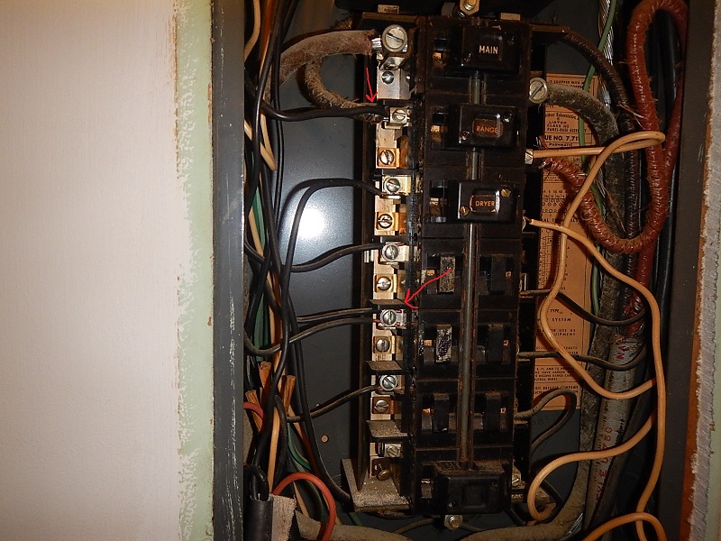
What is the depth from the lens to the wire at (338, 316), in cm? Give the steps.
Opposite edges: (296, 320), (372, 309)
Real size across the line of sight ≈ 5.0 cm
Apparent size = √((372 − 296)² + (320 − 309)²) = 77 px
Focal length ≈ 580 px
Depth = focal length × real size ÷ apparent size = 580 × 5.0 ÷ 77 = 37.7 cm
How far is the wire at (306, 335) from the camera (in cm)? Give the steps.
Opposite edges: (244, 346), (372, 322)
Real size across the line of sight ≈ 8.4 cm
Apparent size = √((372 − 244)² + (346 − 322)²) = 130 px
Depth = focal length × real size ÷ apparent size = 580 × 8.4 ÷ 130 = 37.5 cm
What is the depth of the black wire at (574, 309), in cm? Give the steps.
Opposite edges: (520, 292), (639, 321)
Real size across the line of sight ≈ 8.2 cm
Apparent size = √((639 − 520)² + (321 − 292)²) = 122 px
Depth = focal length × real size ÷ apparent size = 580 × 8.2 ÷ 122 = 39.0 cm
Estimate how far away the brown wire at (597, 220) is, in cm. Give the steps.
Opposite edges: (543, 167), (663, 212)
Real size across the line of sight ≈ 8.4 cm
Apparent size = √((663 − 543)² + (212 − 167)²) = 128 px
Depth = focal length × real size ÷ apparent size = 580 × 8.4 ÷ 128 = 38.1 cm
